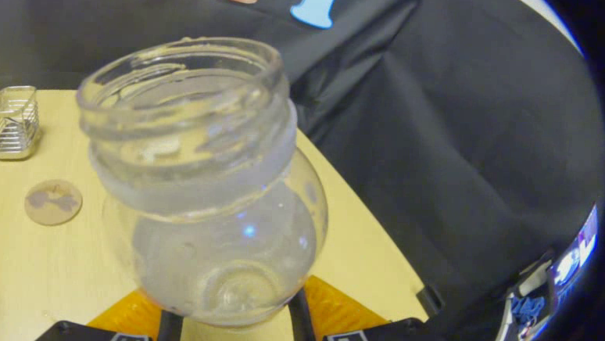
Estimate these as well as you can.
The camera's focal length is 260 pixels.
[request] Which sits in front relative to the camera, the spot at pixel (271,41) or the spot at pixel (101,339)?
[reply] The spot at pixel (101,339), by the look of it.
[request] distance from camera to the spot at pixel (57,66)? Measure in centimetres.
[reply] 42.2cm, roughly.
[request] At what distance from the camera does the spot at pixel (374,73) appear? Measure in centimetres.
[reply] Estimated at 99.3cm.
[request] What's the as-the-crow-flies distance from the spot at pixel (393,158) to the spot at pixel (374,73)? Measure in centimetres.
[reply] Straight line: 40.6cm.
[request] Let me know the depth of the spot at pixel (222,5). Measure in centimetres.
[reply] Roughly 57.2cm from the viewpoint.
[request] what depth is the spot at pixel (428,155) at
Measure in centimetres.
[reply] 91.2cm from the camera.
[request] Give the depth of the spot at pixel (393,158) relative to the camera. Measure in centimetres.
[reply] 99.2cm.
